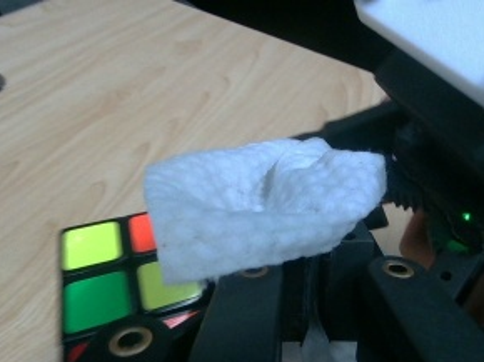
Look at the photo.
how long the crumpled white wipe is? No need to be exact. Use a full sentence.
The physical length of the crumpled white wipe comes to roughly 6 cm.
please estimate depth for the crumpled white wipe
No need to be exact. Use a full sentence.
By my estimate, the crumpled white wipe is 9 cm from the camera.
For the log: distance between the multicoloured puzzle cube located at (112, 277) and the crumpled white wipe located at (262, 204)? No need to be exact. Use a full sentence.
The multicoloured puzzle cube and the crumpled white wipe are 5 cm apart.
